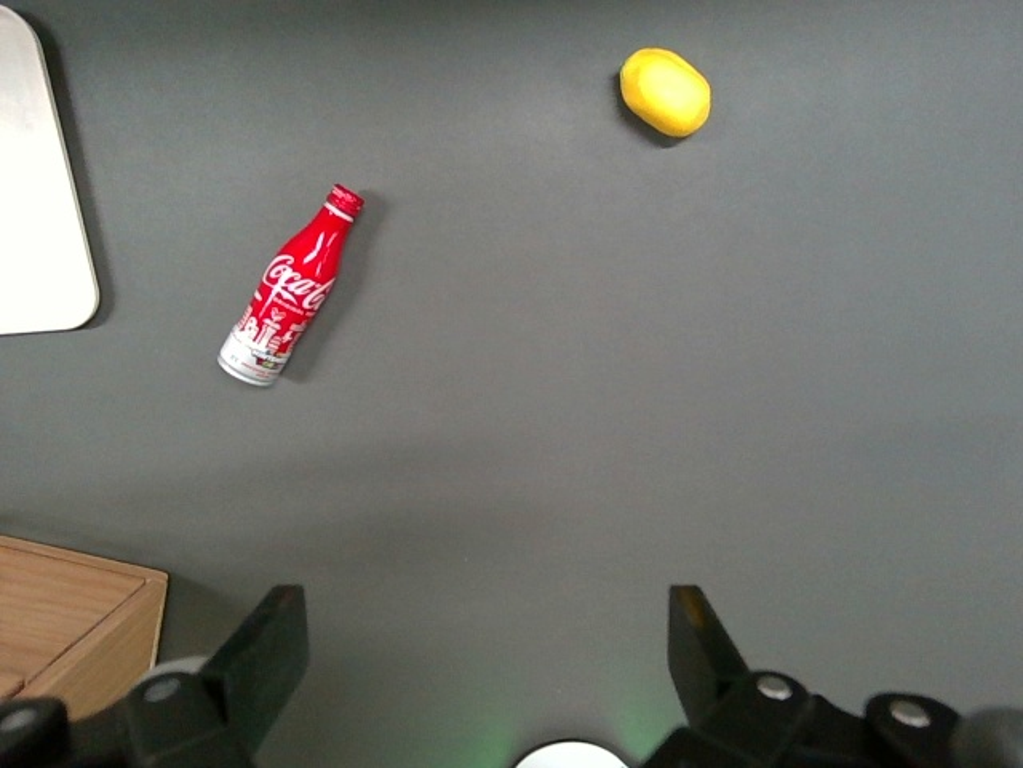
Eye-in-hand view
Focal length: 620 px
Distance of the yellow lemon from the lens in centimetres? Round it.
49 centimeters from the camera.

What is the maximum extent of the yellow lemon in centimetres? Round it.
8 centimeters.

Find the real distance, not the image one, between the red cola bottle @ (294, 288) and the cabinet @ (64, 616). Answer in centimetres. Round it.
Roughly 35 centimeters in a straight line.

